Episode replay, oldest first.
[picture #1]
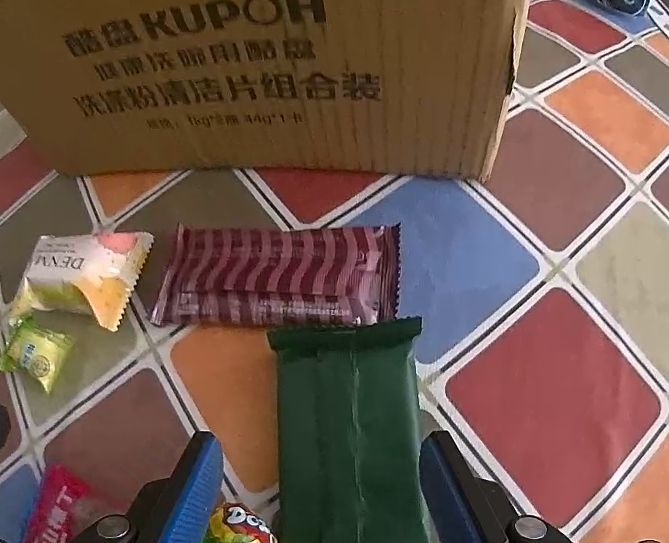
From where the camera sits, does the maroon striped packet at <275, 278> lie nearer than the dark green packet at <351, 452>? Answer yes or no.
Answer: no
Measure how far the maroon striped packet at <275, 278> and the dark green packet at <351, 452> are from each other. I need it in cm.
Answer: Roughly 6.9 centimeters.
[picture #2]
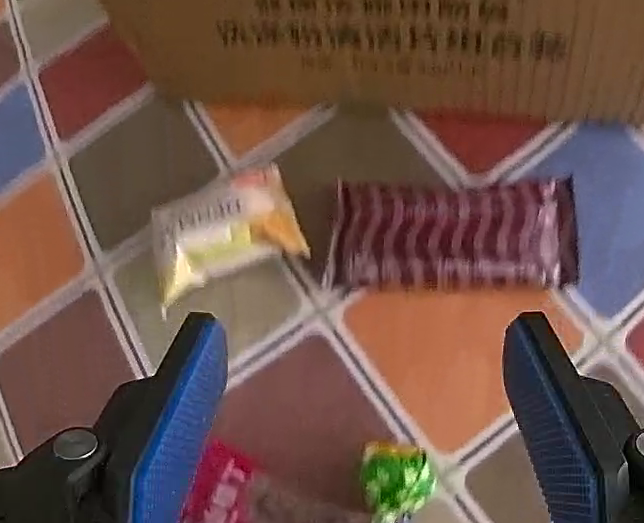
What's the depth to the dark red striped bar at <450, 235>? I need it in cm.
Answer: Its depth is about 22.4 centimeters.
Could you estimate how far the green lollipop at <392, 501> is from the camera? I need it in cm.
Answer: The green lollipop at <392, 501> sits about 18.6 centimeters away.
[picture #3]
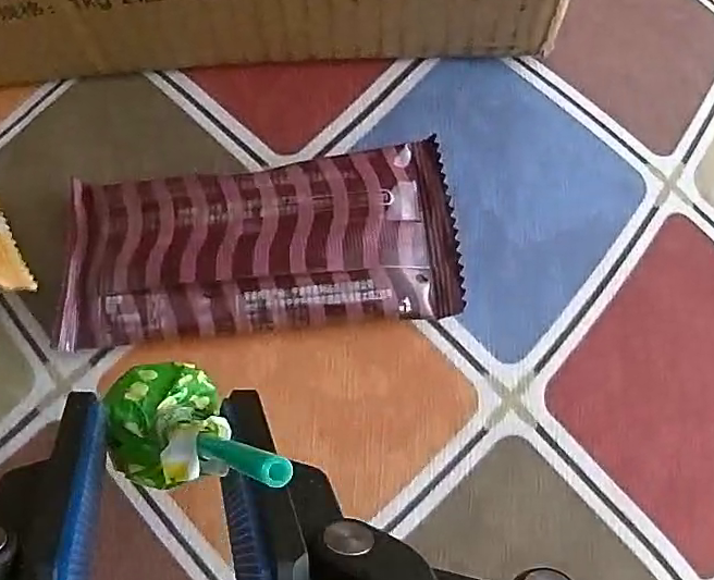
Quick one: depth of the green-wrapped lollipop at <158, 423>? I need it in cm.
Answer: The depth is 10.9 centimeters.
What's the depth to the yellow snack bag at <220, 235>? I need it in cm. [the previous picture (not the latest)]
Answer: I'd estimate 22.5 centimeters.
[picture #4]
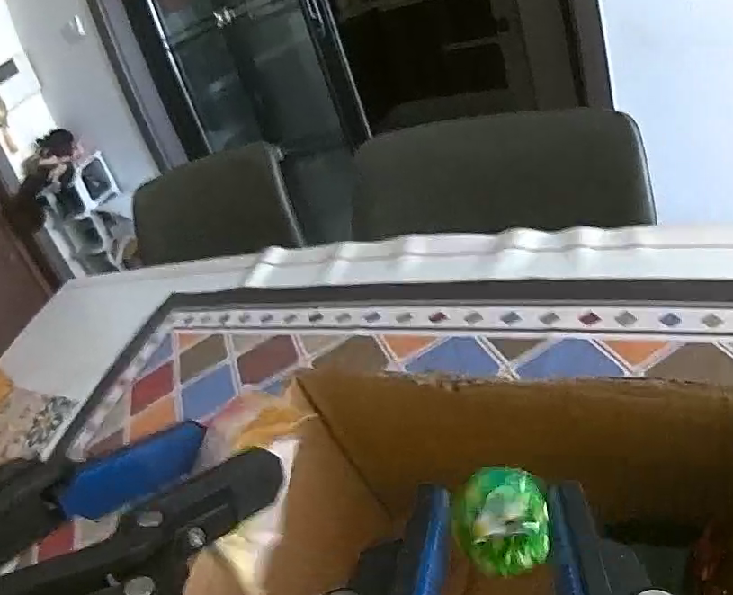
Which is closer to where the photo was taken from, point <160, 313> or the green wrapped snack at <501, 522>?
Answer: The green wrapped snack at <501, 522>, by the look of it.
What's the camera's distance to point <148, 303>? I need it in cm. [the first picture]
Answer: It's about 17.8 centimeters away.
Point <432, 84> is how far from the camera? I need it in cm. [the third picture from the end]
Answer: About 23.2 centimeters from the camera.
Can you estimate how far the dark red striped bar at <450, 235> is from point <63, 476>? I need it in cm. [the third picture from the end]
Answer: Roughly 17.3 centimeters in a straight line.
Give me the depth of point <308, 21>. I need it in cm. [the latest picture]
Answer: 141.6 centimeters from the camera.
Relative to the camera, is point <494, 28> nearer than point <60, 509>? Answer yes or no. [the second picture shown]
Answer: no
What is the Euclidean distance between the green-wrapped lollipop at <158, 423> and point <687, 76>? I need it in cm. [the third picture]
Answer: Around 17.5 centimeters, point to point.
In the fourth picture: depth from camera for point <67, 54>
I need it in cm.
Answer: 174.4 centimeters.
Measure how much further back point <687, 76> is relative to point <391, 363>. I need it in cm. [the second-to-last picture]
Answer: Depth difference is 2.7 centimeters.
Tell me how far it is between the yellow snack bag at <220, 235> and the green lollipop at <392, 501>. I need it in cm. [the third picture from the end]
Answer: It comes to 11.1 centimeters.
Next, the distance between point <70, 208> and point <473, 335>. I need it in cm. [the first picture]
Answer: About 21.2 centimeters, straight-line.
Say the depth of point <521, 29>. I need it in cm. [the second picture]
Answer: Roughly 18.8 centimeters.
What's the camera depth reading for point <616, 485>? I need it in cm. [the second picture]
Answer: Roughly 7.5 centimeters from the viewpoint.
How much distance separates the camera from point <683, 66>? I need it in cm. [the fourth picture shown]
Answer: 99.4 centimeters.
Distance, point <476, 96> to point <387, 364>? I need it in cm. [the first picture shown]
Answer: The distance is about 9.7 centimeters.
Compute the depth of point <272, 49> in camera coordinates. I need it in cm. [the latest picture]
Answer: It's roughly 157.6 centimeters from the lens.
